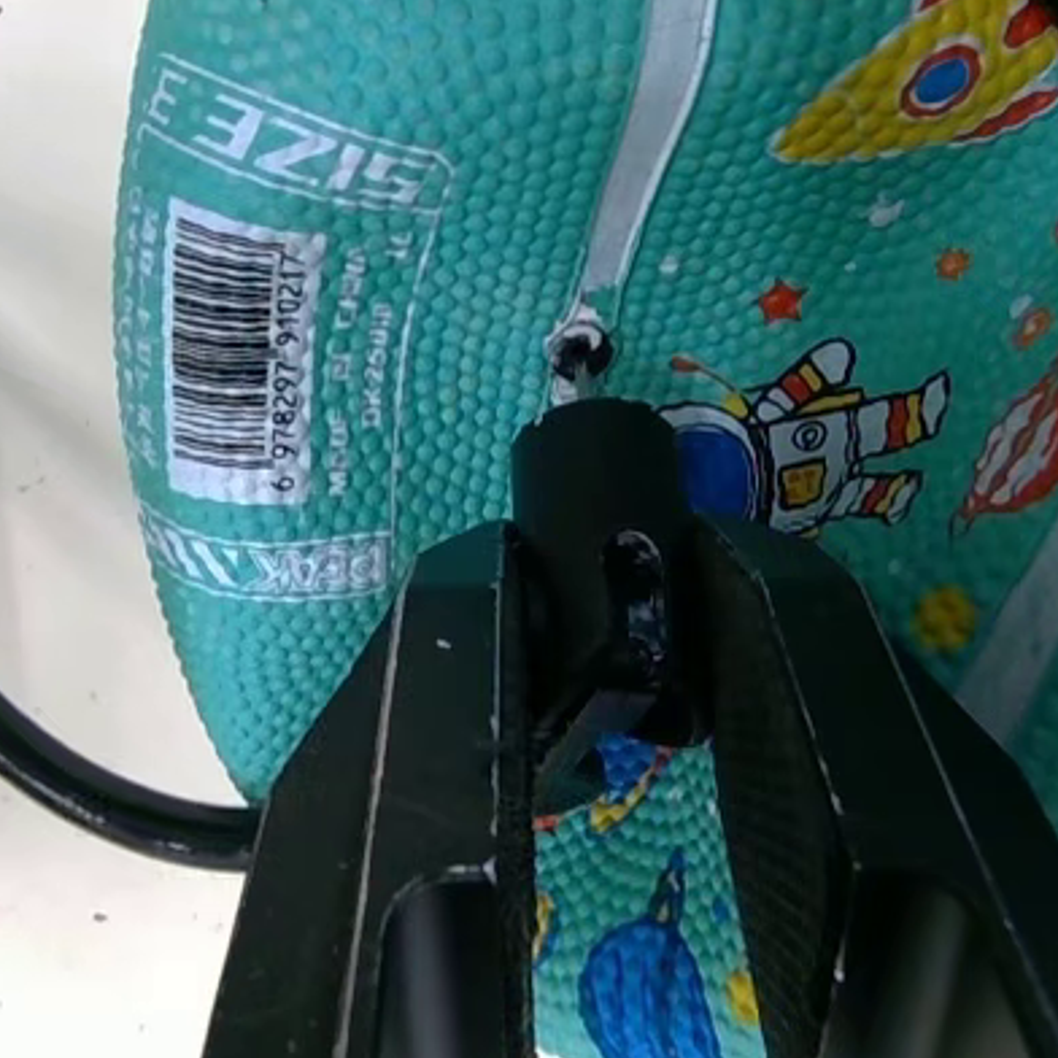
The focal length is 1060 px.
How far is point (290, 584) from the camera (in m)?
0.108
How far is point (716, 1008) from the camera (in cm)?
10.4
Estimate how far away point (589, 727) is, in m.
0.092
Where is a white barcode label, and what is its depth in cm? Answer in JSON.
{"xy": [244, 282], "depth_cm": 9.6}
